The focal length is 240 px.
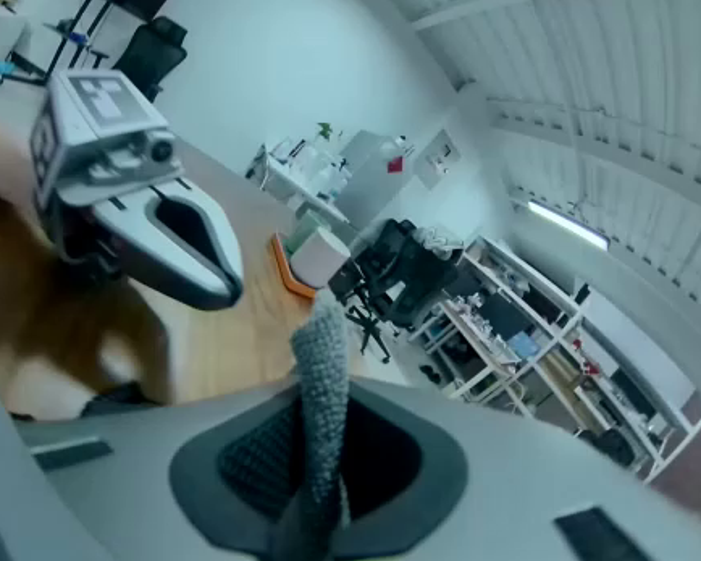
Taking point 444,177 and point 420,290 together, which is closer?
point 420,290

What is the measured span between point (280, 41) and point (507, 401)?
4712 mm

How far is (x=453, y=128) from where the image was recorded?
2583 mm

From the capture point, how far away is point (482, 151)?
2895 millimetres

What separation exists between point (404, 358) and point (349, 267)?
138.9 cm

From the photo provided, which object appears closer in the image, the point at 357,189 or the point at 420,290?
the point at 420,290

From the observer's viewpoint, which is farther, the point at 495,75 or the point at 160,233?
the point at 495,75

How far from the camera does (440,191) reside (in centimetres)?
305.0

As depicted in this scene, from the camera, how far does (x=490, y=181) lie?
127.77 inches

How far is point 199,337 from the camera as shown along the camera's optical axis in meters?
0.221

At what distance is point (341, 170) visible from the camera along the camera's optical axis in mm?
1466

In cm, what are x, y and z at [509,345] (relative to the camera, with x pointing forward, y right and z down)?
(245.9, 174.0, 73.3)

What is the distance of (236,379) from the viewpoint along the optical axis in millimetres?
223

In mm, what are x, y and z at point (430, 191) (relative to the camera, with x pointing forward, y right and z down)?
(2996, 1061, -1136)

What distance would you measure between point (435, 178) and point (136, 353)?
10.875 feet

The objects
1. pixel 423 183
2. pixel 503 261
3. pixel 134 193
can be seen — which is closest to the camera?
pixel 134 193

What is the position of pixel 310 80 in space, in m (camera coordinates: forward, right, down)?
(1.842, -0.342, -1.895)

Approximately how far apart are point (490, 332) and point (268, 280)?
2.919m

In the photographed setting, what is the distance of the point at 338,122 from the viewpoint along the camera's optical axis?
2.162m

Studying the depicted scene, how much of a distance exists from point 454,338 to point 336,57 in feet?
12.575

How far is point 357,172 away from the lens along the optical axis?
2214 mm

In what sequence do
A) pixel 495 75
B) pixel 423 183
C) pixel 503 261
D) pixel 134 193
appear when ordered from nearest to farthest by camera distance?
1. pixel 134 193
2. pixel 495 75
3. pixel 423 183
4. pixel 503 261

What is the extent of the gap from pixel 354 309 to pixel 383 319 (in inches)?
24.93
